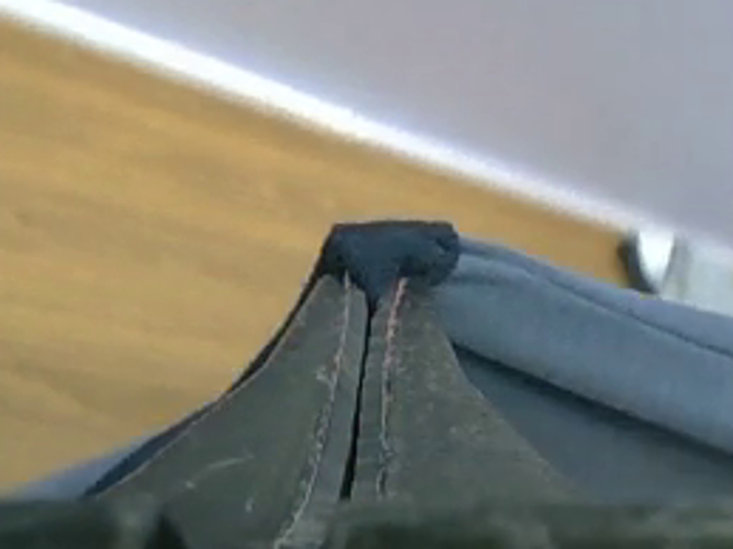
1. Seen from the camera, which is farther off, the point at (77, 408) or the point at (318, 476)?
The point at (77, 408).
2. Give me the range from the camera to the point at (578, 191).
~0.884 metres.
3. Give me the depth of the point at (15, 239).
~0.634 metres.
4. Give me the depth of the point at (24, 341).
~0.610 metres.
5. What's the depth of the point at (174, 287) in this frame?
~0.671 metres.
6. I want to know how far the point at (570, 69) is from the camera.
~0.761 metres.
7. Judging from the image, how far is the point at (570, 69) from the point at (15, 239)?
~0.383 metres.
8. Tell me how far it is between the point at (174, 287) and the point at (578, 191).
~0.364 metres.
